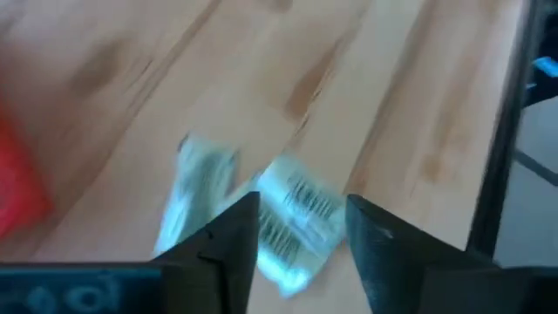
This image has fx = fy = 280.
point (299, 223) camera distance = 146 mm
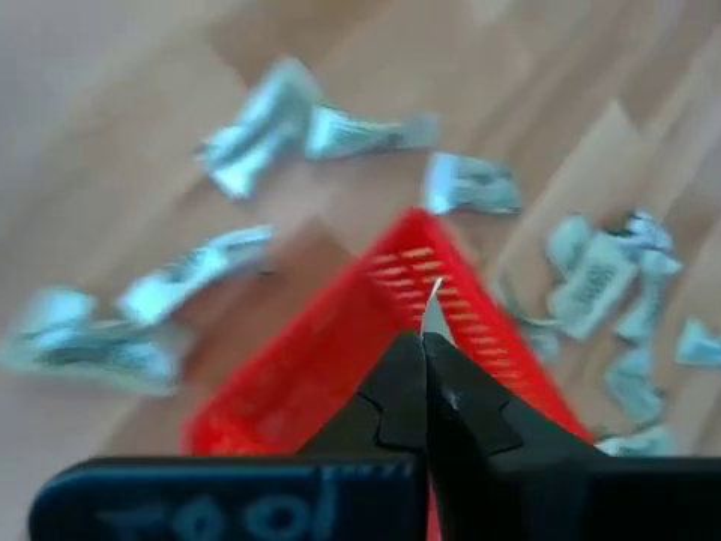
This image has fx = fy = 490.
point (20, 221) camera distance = 173 mm
